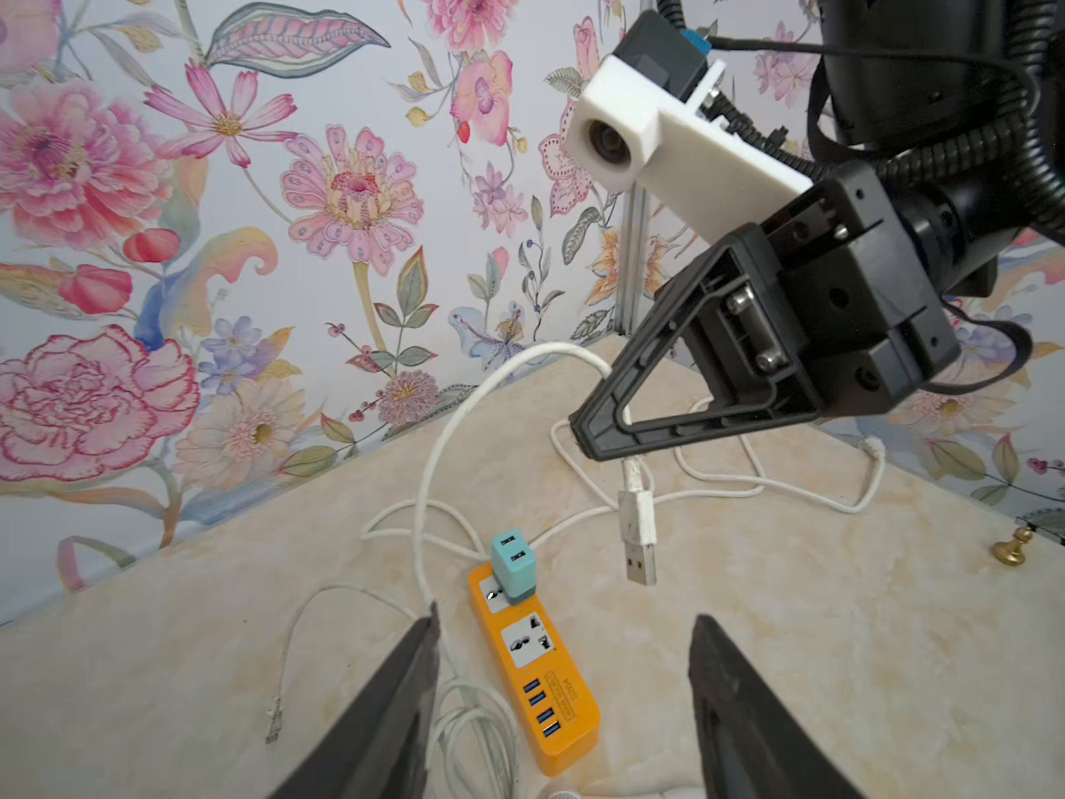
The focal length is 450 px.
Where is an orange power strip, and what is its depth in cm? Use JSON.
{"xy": [553, 700], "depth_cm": 33.1}
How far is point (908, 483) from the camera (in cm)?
56.6
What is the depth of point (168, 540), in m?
0.49
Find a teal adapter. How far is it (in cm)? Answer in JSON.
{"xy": [513, 558], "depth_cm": 37.9}
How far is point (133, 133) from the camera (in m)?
0.36
